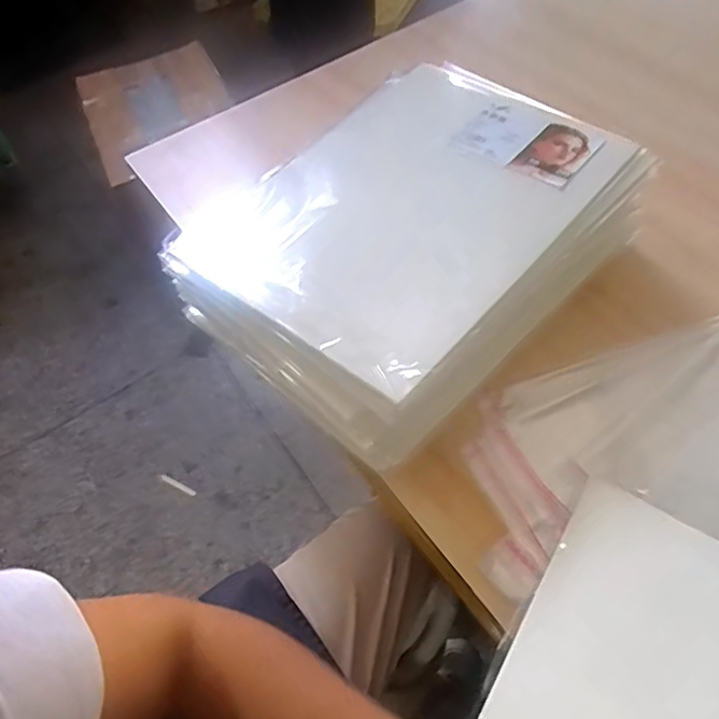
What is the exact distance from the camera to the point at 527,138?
0.577 metres

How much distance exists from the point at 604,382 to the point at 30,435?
139.6 centimetres

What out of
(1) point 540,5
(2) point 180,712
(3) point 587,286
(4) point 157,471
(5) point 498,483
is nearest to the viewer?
(2) point 180,712

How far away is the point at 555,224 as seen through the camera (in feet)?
1.702

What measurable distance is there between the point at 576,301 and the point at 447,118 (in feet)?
0.716

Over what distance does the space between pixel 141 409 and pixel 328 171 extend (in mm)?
1162

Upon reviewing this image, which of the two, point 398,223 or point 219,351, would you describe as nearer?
point 398,223

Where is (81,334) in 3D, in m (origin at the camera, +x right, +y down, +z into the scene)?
(-0.765, -0.070, 1.659)

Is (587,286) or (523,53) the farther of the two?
(523,53)

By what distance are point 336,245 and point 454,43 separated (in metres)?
0.628

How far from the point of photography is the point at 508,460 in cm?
52.1

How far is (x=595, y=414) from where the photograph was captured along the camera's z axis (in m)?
0.549

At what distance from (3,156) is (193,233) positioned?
1.612m

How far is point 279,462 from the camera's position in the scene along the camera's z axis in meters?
1.447

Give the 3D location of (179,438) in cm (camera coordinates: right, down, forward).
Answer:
(-44.9, 19.7, 150.4)

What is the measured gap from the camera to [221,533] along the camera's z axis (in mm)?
1384

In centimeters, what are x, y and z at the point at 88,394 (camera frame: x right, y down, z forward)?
(-69.6, 9.0, 155.1)

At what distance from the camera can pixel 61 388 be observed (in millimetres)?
1544

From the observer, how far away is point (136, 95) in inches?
65.71

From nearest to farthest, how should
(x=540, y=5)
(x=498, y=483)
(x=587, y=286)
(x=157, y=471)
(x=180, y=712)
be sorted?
(x=180, y=712), (x=498, y=483), (x=587, y=286), (x=540, y=5), (x=157, y=471)

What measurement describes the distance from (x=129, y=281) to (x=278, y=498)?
0.830 meters

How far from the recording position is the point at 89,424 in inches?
59.88

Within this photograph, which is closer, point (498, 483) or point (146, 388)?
point (498, 483)
